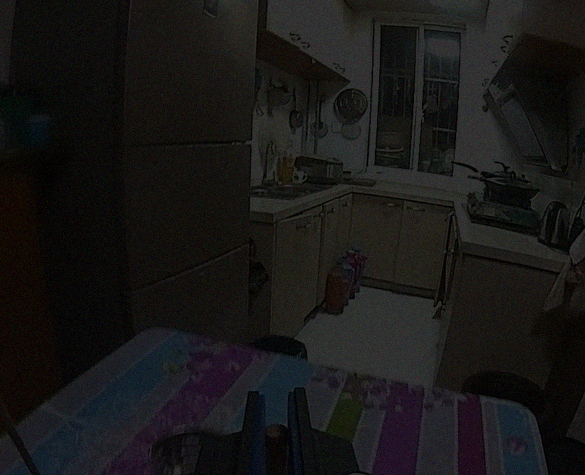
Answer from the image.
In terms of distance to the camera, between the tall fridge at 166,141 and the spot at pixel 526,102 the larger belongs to the spot at pixel 526,102.
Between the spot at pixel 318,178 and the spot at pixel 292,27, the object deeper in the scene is the spot at pixel 318,178.
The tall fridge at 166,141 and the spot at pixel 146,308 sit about 0.4 metres from each other.
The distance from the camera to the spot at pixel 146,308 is 1.0 metres.
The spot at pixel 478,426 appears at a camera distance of 0.6 metres.
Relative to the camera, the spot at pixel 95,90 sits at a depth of 0.9 metres.
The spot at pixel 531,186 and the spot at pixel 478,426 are 1.8 metres apart.
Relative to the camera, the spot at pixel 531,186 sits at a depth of 2.0 metres.
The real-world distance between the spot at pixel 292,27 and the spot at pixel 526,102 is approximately 1.3 metres.
